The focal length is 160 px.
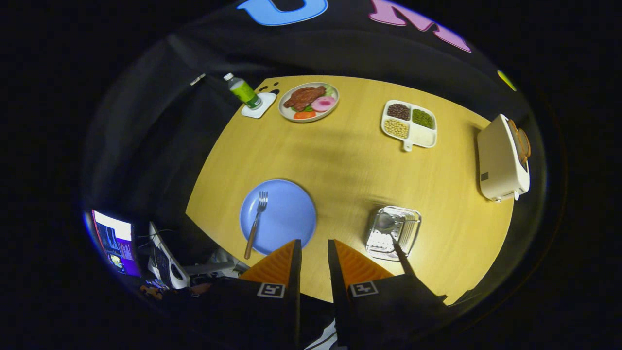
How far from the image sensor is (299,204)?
383 millimetres

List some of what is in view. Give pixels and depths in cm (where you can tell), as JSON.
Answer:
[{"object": "blue plate", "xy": [284, 214], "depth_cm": 38.9}, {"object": "green bottle", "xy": [243, 91], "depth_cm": 44.5}, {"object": "table", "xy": [350, 165], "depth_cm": 38.9}, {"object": "lit screen", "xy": [116, 243]}, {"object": "wire cutlery holder", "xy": [394, 231]}, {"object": "fork", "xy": [256, 222], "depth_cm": 38.6}]

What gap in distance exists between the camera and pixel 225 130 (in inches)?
22.97

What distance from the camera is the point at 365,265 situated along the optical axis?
0.309 ft

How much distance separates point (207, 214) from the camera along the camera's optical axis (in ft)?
1.541

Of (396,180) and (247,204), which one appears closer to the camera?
(396,180)

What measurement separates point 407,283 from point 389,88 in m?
0.630

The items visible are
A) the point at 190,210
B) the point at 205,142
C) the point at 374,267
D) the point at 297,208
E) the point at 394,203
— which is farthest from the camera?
the point at 205,142

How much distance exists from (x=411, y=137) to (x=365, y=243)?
0.331 meters

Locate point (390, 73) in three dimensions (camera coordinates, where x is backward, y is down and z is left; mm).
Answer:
(-410, -466, -286)

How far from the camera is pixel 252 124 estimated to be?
540 millimetres

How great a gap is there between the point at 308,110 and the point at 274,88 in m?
0.302

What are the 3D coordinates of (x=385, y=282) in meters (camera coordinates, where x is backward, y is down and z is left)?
(-0.066, 0.065, -0.040)

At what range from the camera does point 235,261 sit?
52.29 inches

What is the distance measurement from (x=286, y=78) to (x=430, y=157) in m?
0.708

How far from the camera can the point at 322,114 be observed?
43.7cm

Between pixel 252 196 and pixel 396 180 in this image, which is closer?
pixel 396 180

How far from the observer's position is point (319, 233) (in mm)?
355
